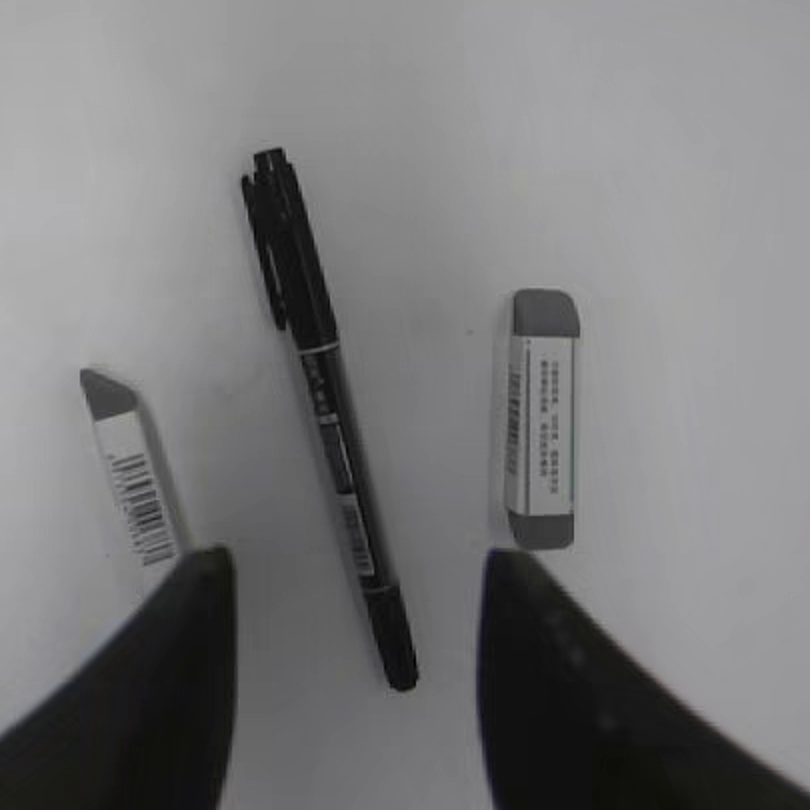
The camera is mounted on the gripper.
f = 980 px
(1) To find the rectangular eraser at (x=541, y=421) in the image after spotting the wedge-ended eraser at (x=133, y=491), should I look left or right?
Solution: Right
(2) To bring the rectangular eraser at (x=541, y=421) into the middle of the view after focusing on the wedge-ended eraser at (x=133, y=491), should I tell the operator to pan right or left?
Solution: Right
